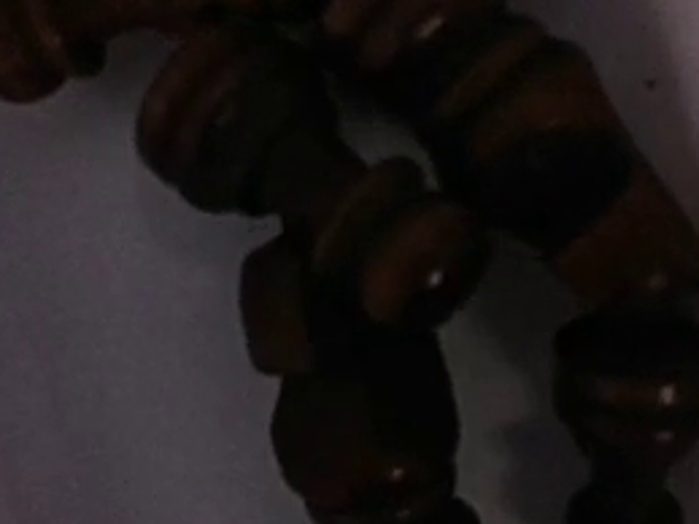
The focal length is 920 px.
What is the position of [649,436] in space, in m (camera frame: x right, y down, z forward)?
(0.024, 0.014, 0.071)

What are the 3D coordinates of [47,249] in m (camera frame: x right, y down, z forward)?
(-0.031, -0.001, 0.090)

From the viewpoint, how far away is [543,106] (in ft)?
0.213

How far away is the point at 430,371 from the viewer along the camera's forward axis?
0.250ft

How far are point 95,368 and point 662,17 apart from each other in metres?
0.064

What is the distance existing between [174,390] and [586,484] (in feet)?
0.135

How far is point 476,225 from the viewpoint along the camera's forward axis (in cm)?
6.8

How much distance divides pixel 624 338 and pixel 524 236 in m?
0.012

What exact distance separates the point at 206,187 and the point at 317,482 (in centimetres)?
2.5

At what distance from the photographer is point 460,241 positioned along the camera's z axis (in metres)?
0.067

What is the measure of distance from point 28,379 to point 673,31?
0.072m

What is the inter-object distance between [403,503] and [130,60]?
1.87 inches

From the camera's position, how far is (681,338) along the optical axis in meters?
0.071

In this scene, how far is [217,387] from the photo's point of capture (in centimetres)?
9.0

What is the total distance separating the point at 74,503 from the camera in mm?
96

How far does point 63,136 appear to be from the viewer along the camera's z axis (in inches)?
3.44

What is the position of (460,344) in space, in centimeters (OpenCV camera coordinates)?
(1.0, 0.8, 8.5)

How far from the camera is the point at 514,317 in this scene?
8.4 centimetres
